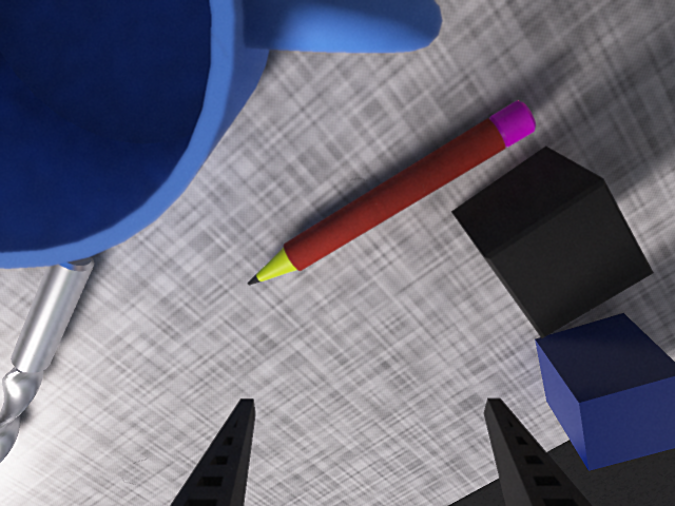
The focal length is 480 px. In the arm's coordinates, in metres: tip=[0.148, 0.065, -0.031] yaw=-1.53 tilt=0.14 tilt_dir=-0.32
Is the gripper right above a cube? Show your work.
Cube: pixel (554, 239)
Going straight down, the gripper lands at: (356, 316)
Gap right in the picture ≈ 0.050 m
Gap up in the picture ≈ 0.048 m
Picture right, in the arm's axes = (cos(yaw), sin(yaw)) = (cos(-1.53), sin(-1.53)) = (0.041, -0.999)
Picture up, in the arm's axes = (-sin(yaw), cos(yaw)) = (0.999, 0.041)
Move = gap right × picture right + gap up × picture up = 0.050 × (0.041, -0.999) + 0.048 × (0.999, 0.041) = (0.050, -0.048) m
Target = tip + move = (0.148, 0.065) + (0.050, -0.048) = (0.198, 0.017) m
Length of the move = √(0.050² + (-0.048)²) = 0.069 m
Lined up (within 0.02 m)? 0.069 ≥ 0.02, so no
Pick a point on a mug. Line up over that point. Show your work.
Mug: pixel (143, 101)
Going straight down, the gripper lands at: (356, 316)
Gap right in the picture ≈ -0.064 m
Gap up in the picture ≈ 0.081 m
Picture right, in the arm's axes = (cos(yaw), sin(yaw)) = (cos(-1.53), sin(-1.53)) = (0.041, -0.999)
Picture up, in the arm's axes = (-sin(yaw), cos(yaw)) = (0.999, 0.041)
Move = gap right × picture right + gap up × picture up = -0.064 × (0.041, -0.999) + 0.081 × (0.999, 0.041) = (0.078, 0.067) m
Target = tip + move = (0.148, 0.065) + (0.078, 0.067) = (0.226, 0.132) m
Length of the move = √(0.078² + 0.067²) = 0.103 m
Already lined up (within 0.02 m)? 0.103 ≥ 0.02, so no
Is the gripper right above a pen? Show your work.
Pen: pixel (402, 190)
Going straight down, the gripper lands at: (356, 316)
Gap right in the picture ≈ 0.012 m
Gap up in the picture ≈ 0.055 m
Picture right, in the arm's axes = (cos(yaw), sin(yaw)) = (cos(-1.53), sin(-1.53)) = (0.041, -0.999)
Picture up, in the arm's axes = (-sin(yaw), cos(yaw)) = (0.999, 0.041)
Move = gap right × picture right + gap up × picture up = 0.012 × (0.041, -0.999) + 0.055 × (0.999, 0.041) = (0.055, -0.010) m
Target = tip + move = (0.148, 0.065) + (0.055, -0.010) = (0.203, 0.055) m
Length of the move = √(0.055² + (-0.010)²) = 0.056 m
Lined up (within 0.02 m)? 0.056 ≥ 0.02, so no
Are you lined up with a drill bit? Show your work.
Drill bit: pixel (39, 342)
Going straight down, the gripper lands at: (356, 316)
Gap right in the picture ≈ -0.111 m
Gap up in the picture ≈ 0.003 m
Picture right, in the arm's axes = (cos(yaw), sin(yaw)) = (cos(-1.53), sin(-1.53)) = (0.041, -0.999)
Picture up, in the arm's axes = (-sin(yaw), cos(yaw)) = (0.999, 0.041)
Move = gap right × picture right + gap up × picture up = -0.111 × (0.041, -0.999) + 0.003 × (0.999, 0.041) = (-0.002, 0.111) m
Target = tip + move = (0.148, 0.065) + (-0.002, 0.111) = (0.146, 0.176) m
Length of the move = √((-0.002)² + 0.111²) = 0.111 m
Lined up (within 0.02 m)? 0.111 ≥ 0.02, so no
